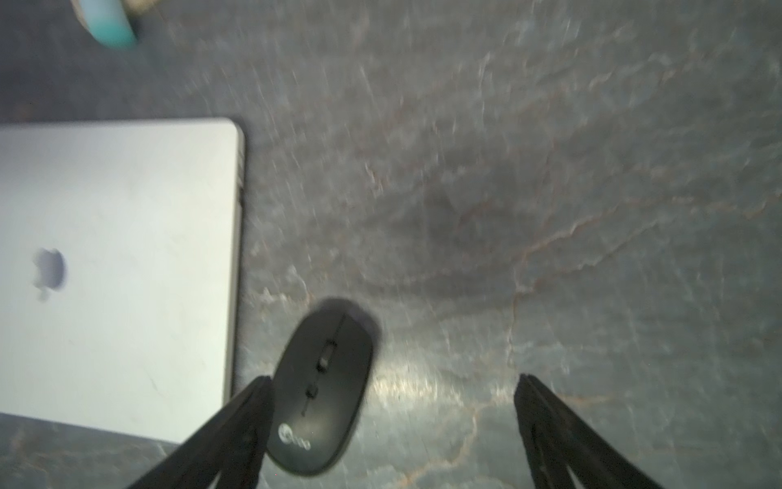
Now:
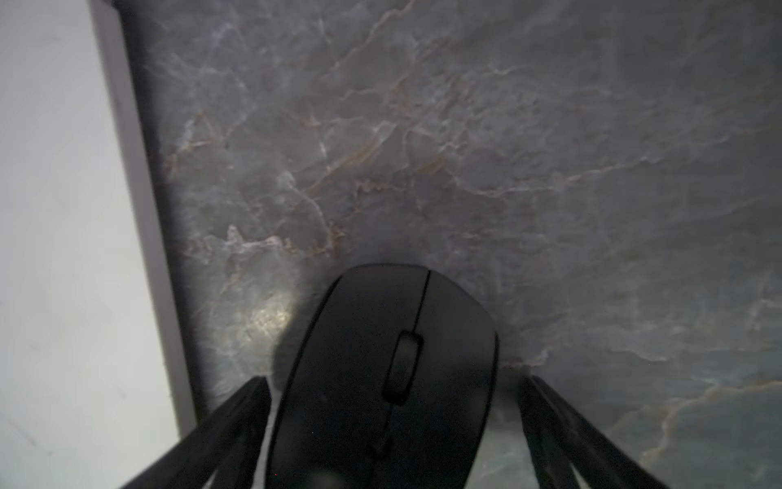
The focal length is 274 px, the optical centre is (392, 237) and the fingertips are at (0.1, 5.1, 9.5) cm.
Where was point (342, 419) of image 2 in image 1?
[298, 381]
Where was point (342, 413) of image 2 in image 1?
[298, 374]
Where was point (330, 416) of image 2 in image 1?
[293, 379]
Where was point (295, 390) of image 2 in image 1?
[280, 365]
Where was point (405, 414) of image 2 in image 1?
[325, 377]
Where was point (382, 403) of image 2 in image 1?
[316, 371]
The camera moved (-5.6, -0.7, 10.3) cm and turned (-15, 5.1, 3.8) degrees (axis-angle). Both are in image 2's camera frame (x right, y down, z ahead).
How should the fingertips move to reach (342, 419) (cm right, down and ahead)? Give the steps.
Match in image 1: (298, 381)
Lens distortion: small
Corrected for the turn = (298, 381) rotated by (15, -5.1, -3.8) degrees = (287, 308)
Parallax in y = 308 − 419 = -111 px
Pixels from centre = 308 − 237 = 71 px
Depth = (focal length × move down − pixels from centre × move ahead) ÷ parallax = (274 × (-0.7) − 71 × 10.3) ÷ (-111) = (-191.8 − 731.3) ÷ (-111) = -923.1 ÷ (-111) = 8.3 cm
Right of the camera ≈ -1.5 cm
Down from the camera ≈ 5.1 cm
Offset = (right, down, depth) − fingertips = (-1.5, 5.1, 8.3) − (0.1, 5.1, 9.5) = (-1.6, 0.0, -1.2) cm
Between the fingers? yes
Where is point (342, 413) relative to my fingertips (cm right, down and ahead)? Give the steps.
Match in image 1: (298, 374)
Lens distortion: small
Corrected for the turn = (298, 374) rotated by (15, -5.1, -3.8) degrees = (286, 302)
Parallax in y = 302 − 413 = -111 px
Pixels from centre = 302 − 237 = 65 px
Depth = (focal length × move down − pixels from centre × move ahead) ÷ parallax = (274 × (-0.7) − 65 × 10.3) ÷ (-111) = (-191.8 − 669.5) ÷ (-111) = -861.3 ÷ (-111) = 7.8 cm
Right of the camera ≈ -1.4 cm
Down from the camera ≈ 4.6 cm
Offset = (right, down, depth) − fingertips = (-1.4, 4.6, 7.8) − (0.1, 5.1, 9.5) = (-1.5, -0.5, -1.7) cm
Between the fingers? maybe
